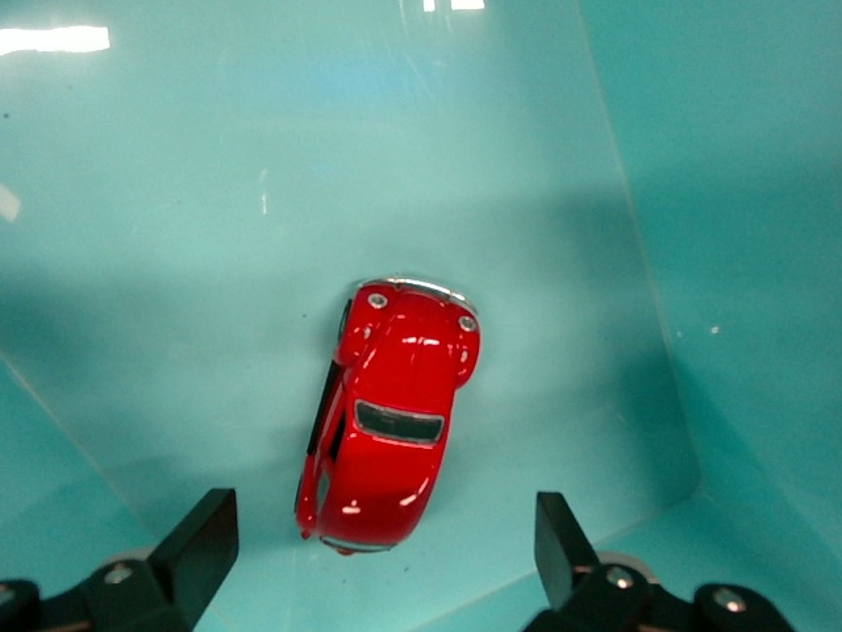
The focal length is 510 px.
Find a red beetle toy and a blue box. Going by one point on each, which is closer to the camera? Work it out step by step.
Red beetle toy: at (395, 428), depth: about 16.4 cm
Blue box: at (737, 198), depth: about 14.2 cm
Compare the depths: 14.2 < 16.4
Closer to the camera: blue box
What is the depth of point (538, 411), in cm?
21.1
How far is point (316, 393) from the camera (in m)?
0.191
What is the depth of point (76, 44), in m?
0.145
